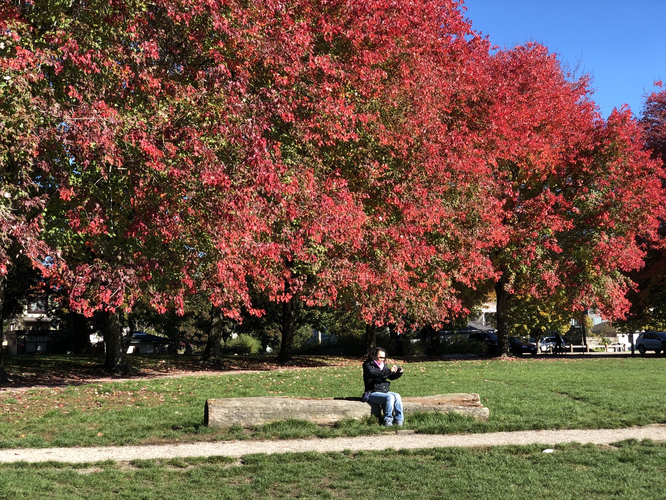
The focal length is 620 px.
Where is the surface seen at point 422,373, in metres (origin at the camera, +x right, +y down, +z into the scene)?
(2.75, 3.81, 19.20)

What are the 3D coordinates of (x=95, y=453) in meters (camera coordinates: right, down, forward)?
(-3.08, 2.63, 8.07)

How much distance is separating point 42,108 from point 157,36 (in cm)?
335

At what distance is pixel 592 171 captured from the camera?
93.6 ft

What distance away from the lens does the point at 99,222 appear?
12.2 meters

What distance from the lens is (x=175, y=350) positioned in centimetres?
4462

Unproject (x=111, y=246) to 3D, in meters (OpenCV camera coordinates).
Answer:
(-5.15, -0.08, 14.46)

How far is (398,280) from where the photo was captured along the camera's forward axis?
19.2m

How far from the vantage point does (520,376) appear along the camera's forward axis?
1777 centimetres

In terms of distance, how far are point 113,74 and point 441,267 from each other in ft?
46.2

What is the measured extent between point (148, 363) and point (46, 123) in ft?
48.0

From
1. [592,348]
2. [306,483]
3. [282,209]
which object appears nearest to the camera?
[306,483]

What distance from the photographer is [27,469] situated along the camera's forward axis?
7.07 m

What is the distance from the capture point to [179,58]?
574 inches

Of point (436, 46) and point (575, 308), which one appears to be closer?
point (436, 46)

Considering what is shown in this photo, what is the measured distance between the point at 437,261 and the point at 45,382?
525 inches

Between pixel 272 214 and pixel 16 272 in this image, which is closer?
pixel 272 214

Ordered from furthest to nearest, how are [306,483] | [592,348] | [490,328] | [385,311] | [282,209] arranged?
[490,328] > [592,348] > [385,311] > [282,209] > [306,483]

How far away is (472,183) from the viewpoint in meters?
22.2

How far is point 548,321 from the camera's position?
140 ft

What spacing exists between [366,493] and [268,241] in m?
9.42

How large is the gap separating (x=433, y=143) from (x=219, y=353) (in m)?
12.1
